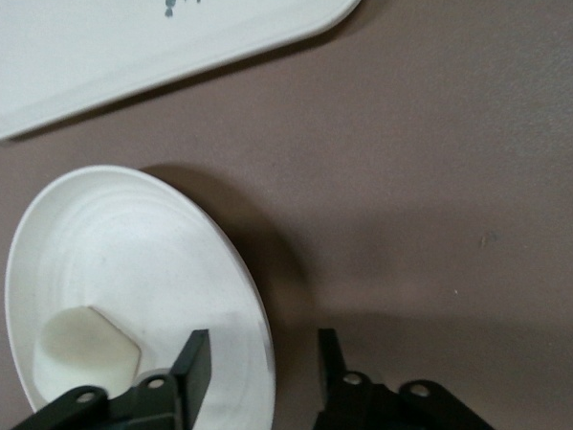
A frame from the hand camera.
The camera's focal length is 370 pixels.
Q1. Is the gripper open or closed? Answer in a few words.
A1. It is open.

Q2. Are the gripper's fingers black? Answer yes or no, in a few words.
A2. Yes, they are black.

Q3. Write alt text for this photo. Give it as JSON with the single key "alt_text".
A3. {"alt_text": "A robot gripper's view of a round white plate holding a pale object, with the corner of another white item on a brownish surface."}

Q4. The spot near 79,351 from the plate near 122,260, distance? (Unit: inches) Tell me briefly.
A4. Approximately 2.2 inches.

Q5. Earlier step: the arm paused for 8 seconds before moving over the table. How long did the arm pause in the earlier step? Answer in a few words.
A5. 8 seconds

